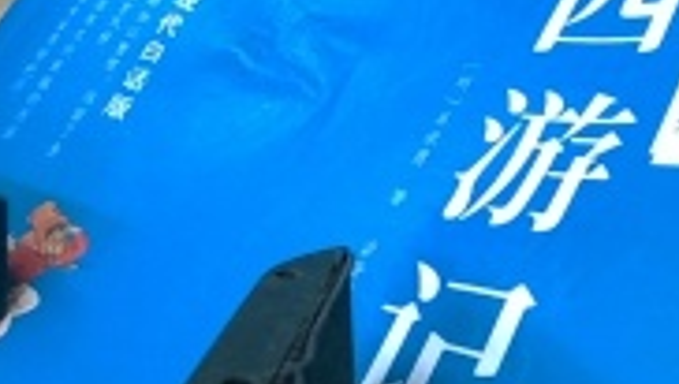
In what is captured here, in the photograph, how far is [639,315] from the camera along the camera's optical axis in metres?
0.081

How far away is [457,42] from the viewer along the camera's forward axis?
13.4 centimetres

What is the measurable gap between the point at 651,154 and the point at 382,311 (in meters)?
0.038

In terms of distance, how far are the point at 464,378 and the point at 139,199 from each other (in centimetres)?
9.1

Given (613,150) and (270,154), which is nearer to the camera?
(613,150)

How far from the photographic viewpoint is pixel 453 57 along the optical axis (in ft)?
0.443

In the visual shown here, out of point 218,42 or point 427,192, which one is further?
point 218,42

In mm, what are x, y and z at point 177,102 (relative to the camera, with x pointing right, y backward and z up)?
(-31, -173, 18)

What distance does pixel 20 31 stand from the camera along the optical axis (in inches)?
7.86

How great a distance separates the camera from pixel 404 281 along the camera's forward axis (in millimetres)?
102

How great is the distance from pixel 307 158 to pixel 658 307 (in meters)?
0.083

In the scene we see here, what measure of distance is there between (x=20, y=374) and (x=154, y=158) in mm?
46

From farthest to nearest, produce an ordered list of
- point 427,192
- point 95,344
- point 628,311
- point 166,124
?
1. point 166,124
2. point 95,344
3. point 427,192
4. point 628,311

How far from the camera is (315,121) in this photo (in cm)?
15.9

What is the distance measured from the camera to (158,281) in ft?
0.492

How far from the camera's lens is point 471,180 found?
0.362ft

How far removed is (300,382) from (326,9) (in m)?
0.120

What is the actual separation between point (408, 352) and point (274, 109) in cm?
7.8

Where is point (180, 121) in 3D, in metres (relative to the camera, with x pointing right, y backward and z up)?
(-0.030, -0.170, 0.014)

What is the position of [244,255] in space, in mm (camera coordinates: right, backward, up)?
(-16, -147, -11)

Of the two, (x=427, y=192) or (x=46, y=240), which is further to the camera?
(x=46, y=240)

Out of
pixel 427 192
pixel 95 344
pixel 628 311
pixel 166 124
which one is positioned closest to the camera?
pixel 628 311

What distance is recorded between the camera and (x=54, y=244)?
0.162m
